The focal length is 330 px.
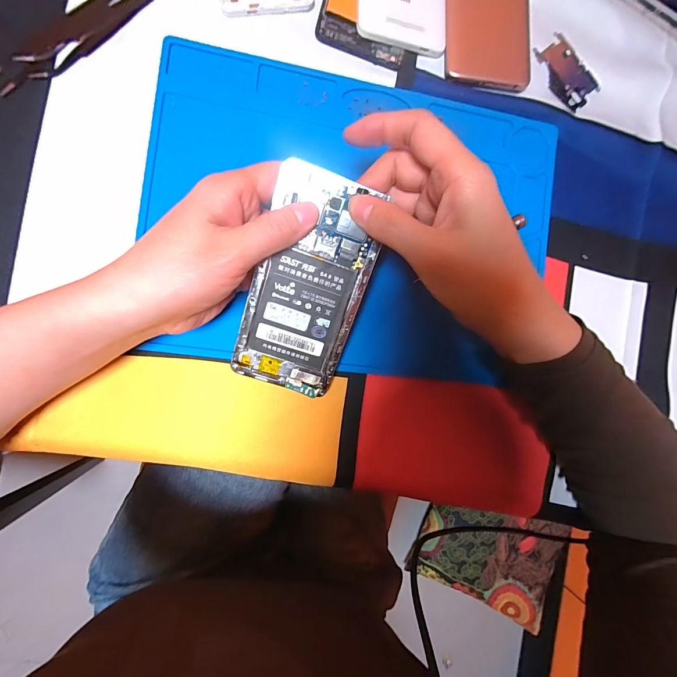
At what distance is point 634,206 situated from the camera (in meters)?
0.300

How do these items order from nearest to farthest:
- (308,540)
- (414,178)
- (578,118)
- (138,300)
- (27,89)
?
(138,300) < (414,178) < (27,89) < (578,118) < (308,540)

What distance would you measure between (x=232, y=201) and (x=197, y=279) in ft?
0.153

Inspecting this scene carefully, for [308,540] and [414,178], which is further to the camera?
[308,540]

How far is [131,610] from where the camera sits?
216 millimetres

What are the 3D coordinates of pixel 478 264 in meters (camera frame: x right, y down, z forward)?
(0.071, -0.037, 0.166)

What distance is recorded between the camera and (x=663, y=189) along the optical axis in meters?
0.301

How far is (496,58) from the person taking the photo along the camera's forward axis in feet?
0.896

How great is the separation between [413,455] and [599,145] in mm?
317

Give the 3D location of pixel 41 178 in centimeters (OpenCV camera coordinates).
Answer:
(-21.0, -11.3, 23.4)

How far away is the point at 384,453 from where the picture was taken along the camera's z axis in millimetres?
264

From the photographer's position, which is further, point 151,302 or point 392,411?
point 392,411

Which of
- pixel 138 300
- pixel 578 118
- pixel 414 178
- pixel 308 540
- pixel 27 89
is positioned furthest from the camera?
pixel 308 540

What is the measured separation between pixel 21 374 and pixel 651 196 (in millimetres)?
491

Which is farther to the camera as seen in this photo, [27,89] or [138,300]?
[27,89]

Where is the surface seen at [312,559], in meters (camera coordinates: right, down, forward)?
(-0.031, 0.258, 0.385)

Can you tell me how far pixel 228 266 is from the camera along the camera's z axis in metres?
0.175

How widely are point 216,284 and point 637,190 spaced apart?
37.1 centimetres

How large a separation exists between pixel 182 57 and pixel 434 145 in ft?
0.675

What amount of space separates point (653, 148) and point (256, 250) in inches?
14.52

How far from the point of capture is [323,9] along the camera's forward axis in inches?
10.08

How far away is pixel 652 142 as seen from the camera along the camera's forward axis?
298 millimetres

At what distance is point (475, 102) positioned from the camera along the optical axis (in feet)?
0.910
